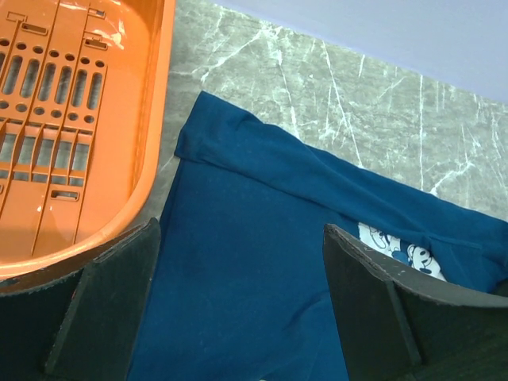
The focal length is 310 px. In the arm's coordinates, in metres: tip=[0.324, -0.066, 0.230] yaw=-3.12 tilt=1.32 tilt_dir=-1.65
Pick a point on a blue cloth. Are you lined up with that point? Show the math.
Blue cloth: pixel (239, 307)
Spot straight below the gripper: (174, 283)
Error right in the picture ≈ 0.074 m
Error up in the picture ≈ -0.022 m
Picture right, in the arm's axes = (cos(yaw), sin(yaw)) = (cos(-3.12), sin(-3.12)) = (-1.000, -0.022)
Picture up, in the arm's axes = (-sin(yaw), cos(yaw)) = (0.022, -1.000)
Move = error right * picture right + error up * picture up = 0.074 * (-1.000, -0.022) + (-0.022) * (0.022, -1.000) = (-0.074, 0.020) m
Goal = tip + move = (0.324, -0.066) + (-0.074, 0.020) = (0.250, -0.046) m
Length of the move = sqrt((-0.074)^2 + 0.020^2) = 0.077 m
Lined up (within 0.02 m)? 0.077 >= 0.02, so no
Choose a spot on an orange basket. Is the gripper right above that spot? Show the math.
Orange basket: pixel (85, 63)
Spot straight below the gripper: (174, 283)
Error right in the picture ≈ -0.137 m
Error up in the picture ≈ 0.243 m
Picture right, in the arm's axes = (cos(yaw), sin(yaw)) = (cos(-3.12), sin(-3.12)) = (-1.000, -0.022)
Picture up, in the arm's axes = (-sin(yaw), cos(yaw)) = (0.022, -1.000)
Move = error right * picture right + error up * picture up = -0.137 * (-1.000, -0.022) + 0.243 * (0.022, -1.000) = (0.142, -0.240) m
Goal = tip + move = (0.324, -0.066) + (0.142, -0.240) = (0.466, -0.306) m
Length of the move = sqrt(0.142^2 + (-0.240)^2) = 0.279 m
Lined up (within 0.02 m)? 0.279 >= 0.02, so no
